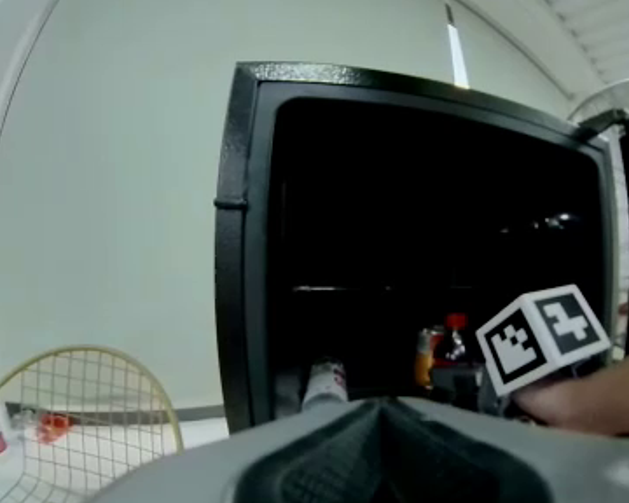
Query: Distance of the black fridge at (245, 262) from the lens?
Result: 169 mm.
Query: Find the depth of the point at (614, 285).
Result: 156 mm.
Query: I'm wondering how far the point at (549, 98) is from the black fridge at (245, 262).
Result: 2446 mm.
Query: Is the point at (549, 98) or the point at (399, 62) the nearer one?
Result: The point at (399, 62).
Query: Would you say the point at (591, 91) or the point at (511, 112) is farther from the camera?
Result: The point at (591, 91).
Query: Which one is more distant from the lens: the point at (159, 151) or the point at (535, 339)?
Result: The point at (159, 151).
